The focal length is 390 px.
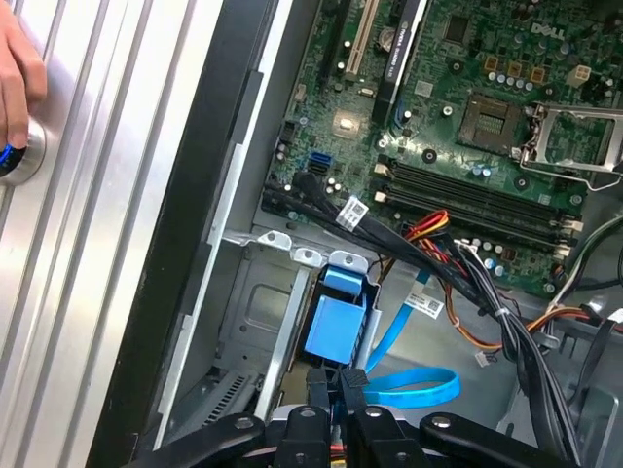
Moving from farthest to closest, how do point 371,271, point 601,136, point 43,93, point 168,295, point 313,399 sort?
point 43,93 → point 601,136 → point 371,271 → point 168,295 → point 313,399

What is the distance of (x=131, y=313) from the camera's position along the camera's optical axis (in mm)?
161

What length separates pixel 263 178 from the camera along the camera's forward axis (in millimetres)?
310

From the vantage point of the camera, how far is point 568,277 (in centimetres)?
29.7

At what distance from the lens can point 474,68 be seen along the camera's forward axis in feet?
1.003

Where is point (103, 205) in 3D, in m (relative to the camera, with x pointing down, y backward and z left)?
(-0.030, -0.347, 0.186)

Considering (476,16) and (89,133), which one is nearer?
(476,16)

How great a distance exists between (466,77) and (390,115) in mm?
69

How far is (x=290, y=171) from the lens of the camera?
31.2 cm

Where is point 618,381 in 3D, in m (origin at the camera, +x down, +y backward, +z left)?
(0.081, -0.217, -0.175)

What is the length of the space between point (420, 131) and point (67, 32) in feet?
1.079

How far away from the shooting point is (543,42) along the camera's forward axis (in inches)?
11.60

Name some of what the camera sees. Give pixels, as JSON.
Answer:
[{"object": "looping blue flat cable", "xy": [414, 385]}]

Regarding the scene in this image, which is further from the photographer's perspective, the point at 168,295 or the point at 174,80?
the point at 174,80

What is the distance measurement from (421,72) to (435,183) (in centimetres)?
9.2

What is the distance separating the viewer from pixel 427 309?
0.849ft

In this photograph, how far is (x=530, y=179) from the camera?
301mm

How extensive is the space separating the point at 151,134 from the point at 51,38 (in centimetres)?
13.1
